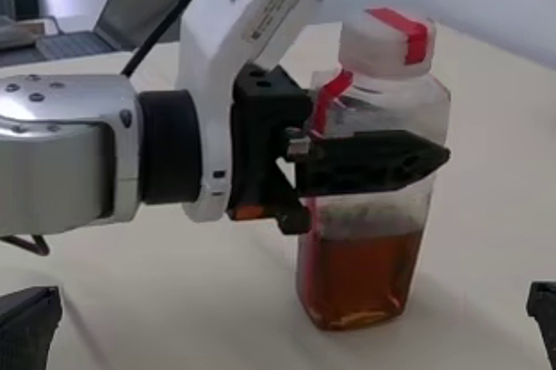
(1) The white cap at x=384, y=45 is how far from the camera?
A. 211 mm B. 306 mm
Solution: B
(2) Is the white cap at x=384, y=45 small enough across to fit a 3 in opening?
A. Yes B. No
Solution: A
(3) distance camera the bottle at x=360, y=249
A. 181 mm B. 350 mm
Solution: B
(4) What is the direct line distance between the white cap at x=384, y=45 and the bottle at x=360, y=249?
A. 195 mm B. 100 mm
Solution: B
